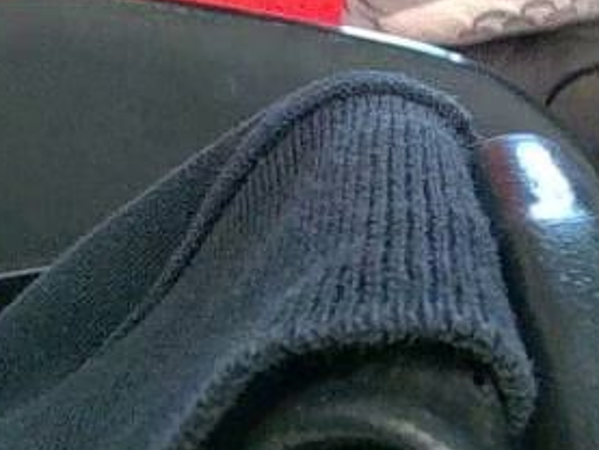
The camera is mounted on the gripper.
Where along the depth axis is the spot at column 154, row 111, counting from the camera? around 43.4cm
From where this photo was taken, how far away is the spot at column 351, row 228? around 6.8cm
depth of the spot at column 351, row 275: around 6.3cm
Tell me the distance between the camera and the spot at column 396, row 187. around 7.3cm
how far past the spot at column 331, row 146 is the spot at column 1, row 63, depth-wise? around 35.3cm
